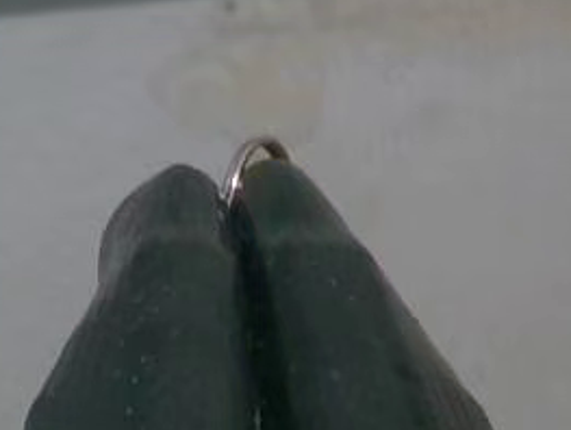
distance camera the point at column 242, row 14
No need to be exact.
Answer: Roughly 23 cm.
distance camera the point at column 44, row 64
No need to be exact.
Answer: Roughly 23 cm.
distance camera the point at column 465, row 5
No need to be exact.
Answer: Roughly 23 cm.
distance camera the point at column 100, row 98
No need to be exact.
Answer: Roughly 24 cm.
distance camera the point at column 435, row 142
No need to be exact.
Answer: Roughly 25 cm.
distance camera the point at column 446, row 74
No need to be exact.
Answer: Roughly 24 cm.
